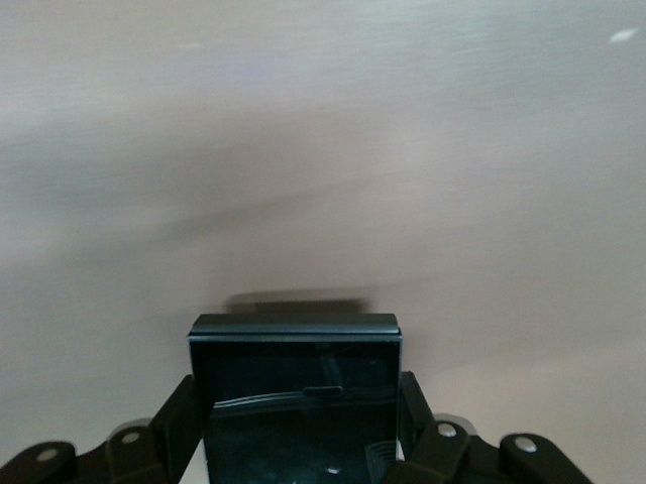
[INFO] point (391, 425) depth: 5 inches
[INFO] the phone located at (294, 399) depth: 5 inches
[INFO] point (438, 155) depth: 6 inches
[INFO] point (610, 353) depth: 7 inches
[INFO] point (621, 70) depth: 5 inches
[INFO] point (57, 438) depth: 7 inches
